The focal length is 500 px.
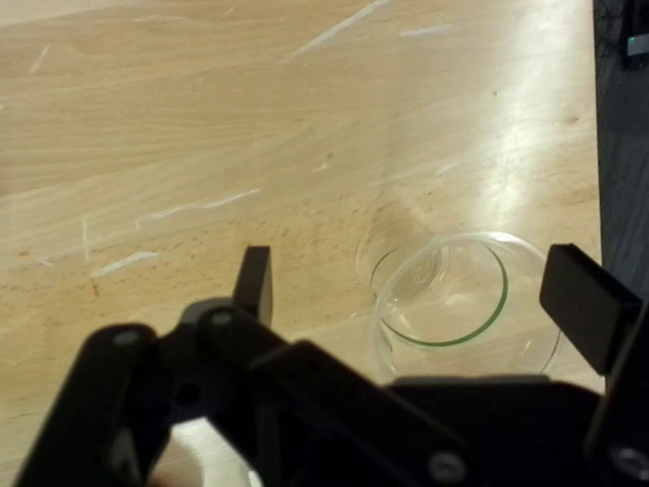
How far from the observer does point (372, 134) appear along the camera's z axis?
29.1cm

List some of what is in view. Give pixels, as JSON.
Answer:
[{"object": "glass bowl", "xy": [471, 312]}]

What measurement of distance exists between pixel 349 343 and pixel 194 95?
6.93 inches

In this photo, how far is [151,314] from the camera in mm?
301

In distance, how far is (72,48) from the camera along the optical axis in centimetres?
26.8

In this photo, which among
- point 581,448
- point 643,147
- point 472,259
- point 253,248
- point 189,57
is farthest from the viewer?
point 643,147

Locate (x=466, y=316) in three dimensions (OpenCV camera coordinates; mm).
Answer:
(94, 48, 326)

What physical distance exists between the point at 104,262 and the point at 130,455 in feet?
0.774

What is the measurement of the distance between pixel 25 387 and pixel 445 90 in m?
0.309

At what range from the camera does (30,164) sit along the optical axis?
0.912ft

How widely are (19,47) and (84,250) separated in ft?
0.370

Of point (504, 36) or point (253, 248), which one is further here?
point (504, 36)

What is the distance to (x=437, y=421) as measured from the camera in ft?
0.250

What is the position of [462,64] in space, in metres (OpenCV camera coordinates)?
(0.080, -0.104, 0.287)

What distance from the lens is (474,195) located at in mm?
303

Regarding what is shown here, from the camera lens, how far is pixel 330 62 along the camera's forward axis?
11.05 inches

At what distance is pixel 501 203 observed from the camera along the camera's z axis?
305 mm

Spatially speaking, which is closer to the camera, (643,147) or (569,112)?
(569,112)
